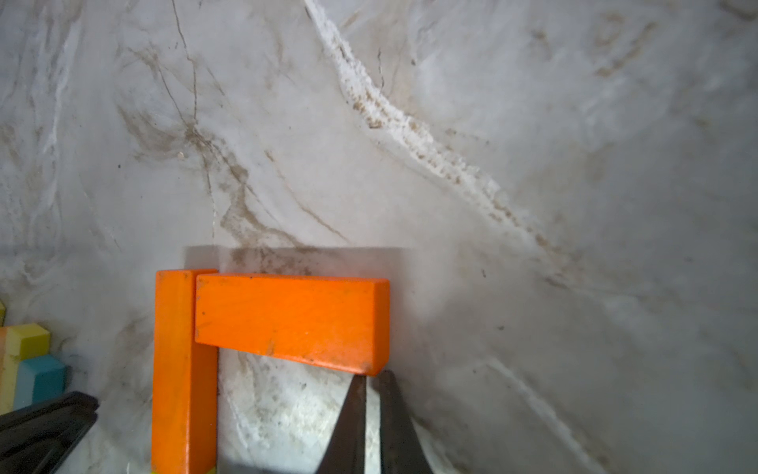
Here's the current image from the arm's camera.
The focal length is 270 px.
Input: Where along the depth axis is the short orange block located at (x=290, y=318), counting from the camera in cm? A rough figure will do. Answer in a sentence.
Output: The short orange block located at (x=290, y=318) has a depth from the camera of 10 centimeters.
Input: Please say if the short orange block located at (x=290, y=318) is on the left or right of the tool. Answer in a sentence.
Output: Measured against the claw, the short orange block located at (x=290, y=318) lies left.
